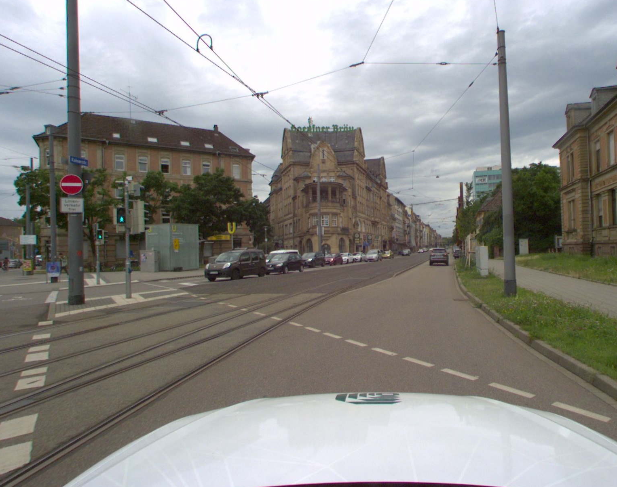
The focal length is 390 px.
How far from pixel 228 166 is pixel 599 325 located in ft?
184

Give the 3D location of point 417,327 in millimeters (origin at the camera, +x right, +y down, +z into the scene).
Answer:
(2121, 1600, 7323)

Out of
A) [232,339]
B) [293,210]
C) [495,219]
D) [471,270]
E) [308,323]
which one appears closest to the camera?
[232,339]

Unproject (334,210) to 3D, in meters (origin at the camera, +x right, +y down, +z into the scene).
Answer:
(4.45, -5.09, 62.39)

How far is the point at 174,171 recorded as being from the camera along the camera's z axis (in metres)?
54.9

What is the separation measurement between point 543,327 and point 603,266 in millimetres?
14881

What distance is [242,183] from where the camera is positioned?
58717 millimetres

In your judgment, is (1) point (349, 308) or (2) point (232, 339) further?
(1) point (349, 308)

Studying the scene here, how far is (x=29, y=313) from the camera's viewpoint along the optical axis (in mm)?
11405

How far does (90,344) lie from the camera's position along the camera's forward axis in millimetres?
7196

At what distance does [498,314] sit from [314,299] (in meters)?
5.89

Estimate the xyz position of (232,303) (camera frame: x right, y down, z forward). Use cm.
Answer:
(-216, 174, 1195)

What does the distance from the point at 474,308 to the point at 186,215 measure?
40818 millimetres

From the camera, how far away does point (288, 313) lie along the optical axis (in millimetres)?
9524

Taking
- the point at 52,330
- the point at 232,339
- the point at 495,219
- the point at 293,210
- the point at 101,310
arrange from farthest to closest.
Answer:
the point at 293,210 → the point at 495,219 → the point at 101,310 → the point at 52,330 → the point at 232,339

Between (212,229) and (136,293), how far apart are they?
34.4 metres

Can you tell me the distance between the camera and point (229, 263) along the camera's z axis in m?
22.4

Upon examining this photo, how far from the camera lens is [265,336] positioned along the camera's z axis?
7.01 m

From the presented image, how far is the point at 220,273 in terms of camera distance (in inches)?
871

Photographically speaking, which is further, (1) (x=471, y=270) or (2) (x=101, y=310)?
(1) (x=471, y=270)

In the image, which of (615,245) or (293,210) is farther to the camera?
(293,210)

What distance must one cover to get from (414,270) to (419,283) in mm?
11332

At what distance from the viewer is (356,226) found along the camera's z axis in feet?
249
